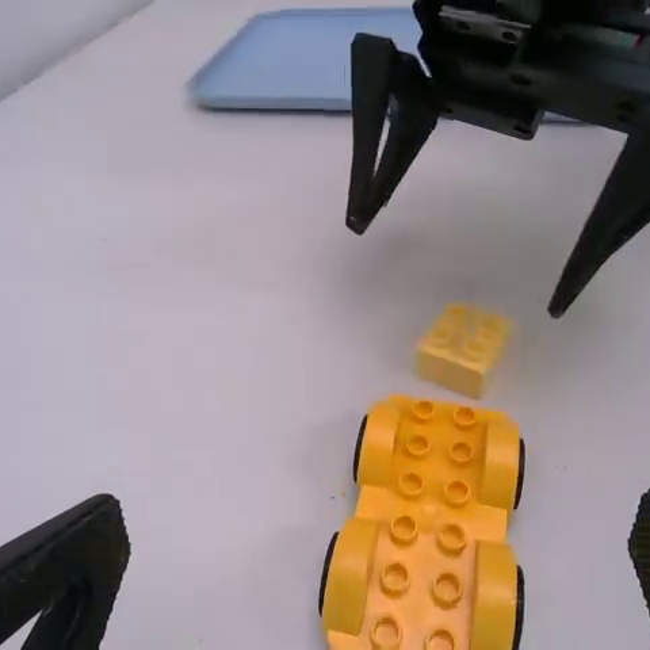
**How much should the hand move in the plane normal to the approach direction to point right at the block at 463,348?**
Right by 3.7 cm and down by 3.9 cm.

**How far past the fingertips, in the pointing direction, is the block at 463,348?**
Roughly 13.9 cm.

